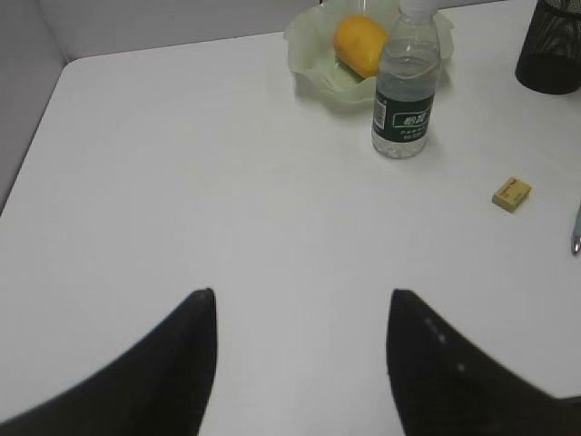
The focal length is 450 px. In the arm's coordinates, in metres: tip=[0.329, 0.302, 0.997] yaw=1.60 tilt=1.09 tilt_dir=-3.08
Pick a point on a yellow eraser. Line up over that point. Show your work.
Yellow eraser: at (515, 190)
Going straight down, the gripper lands: below the picture
Offset right in the picture ≈ 0.198 m
Offset up in the picture ≈ 0.240 m
Picture right, in the arm's axes = (cos(yaw), sin(yaw)) = (cos(1.60), sin(1.60)) = (-0.029, 1.000)
Picture up, in the arm's axes = (-sin(yaw), cos(yaw)) = (-1.000, -0.029)
Move = offset right × picture right + offset up × picture up = 0.198 × (-0.029, 1.000) + 0.240 × (-1.000, -0.029) = (-0.246, 0.191) m
New position = tip + move = (0.329, 0.302) + (-0.246, 0.191) = (0.083, 0.493) m
Distance to move = √((-0.246)² + 0.191²) = 0.311 m
Lined up before the move (within 0.02 m)? 0.311 ≥ 0.02, so no
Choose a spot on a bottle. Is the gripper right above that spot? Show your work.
Bottle: at (408, 73)
Going straight down, the gripper lands: below the picture
Offset right in the picture ≈ 0.097 m
Offset up in the picture ≈ 0.308 m
Picture right, in the arm's axes = (cos(yaw), sin(yaw)) = (cos(1.60), sin(1.60)) = (-0.029, 1.000)
Picture up, in the arm's axes = (-sin(yaw), cos(yaw)) = (-1.000, -0.029)
Move = offset right × picture right + offset up × picture up = 0.097 × (-0.029, 1.000) + 0.308 × (-1.000, -0.029) = (-0.311, 0.088) m
New position = tip + move = (0.329, 0.302) + (-0.311, 0.088) = (0.018, 0.390) m
Distance to move = √((-0.311)² + 0.088²) = 0.323 m
Lined up (within 0.02 m)? 0.323 ≥ 0.02, so no
